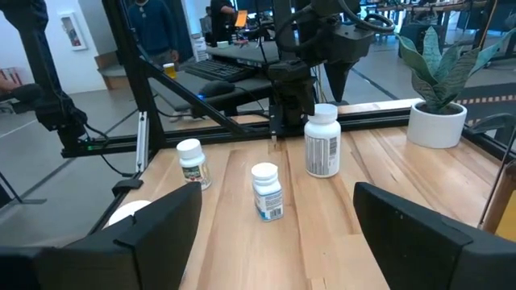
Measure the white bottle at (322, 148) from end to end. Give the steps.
Real span ≈ 13.8 cm
Edges: (322, 104), (322, 177)
Span in pixels = 177 − 104 = 73 px
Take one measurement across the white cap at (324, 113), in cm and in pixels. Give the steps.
Real span ≈ 3.9 cm
Edges: (314, 113), (337, 113)
Span in pixels = 337 − 314 = 23 px
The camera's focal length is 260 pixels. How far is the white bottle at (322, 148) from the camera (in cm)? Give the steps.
Distance from the camera = focal length × real span / span in pixels = 260 × 13.8 / 73 = 49.2 cm
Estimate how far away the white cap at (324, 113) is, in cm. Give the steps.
Distance from the camera = focal length × real span / span in pixels = 260 × 3.9 / 23 = 44.1 cm
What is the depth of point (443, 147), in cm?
53.6
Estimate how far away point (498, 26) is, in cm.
361.4
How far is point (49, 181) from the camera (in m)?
2.29
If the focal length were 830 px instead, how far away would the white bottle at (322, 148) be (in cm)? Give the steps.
Distance from the camera = focal length × real span / span in pixels = 830 × 13.8 / 73 = 156.9 cm
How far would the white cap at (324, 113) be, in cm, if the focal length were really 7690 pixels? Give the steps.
Distance from the camera = focal length × real span / span in pixels = 7690 × 3.9 / 23 = 1304.0 cm
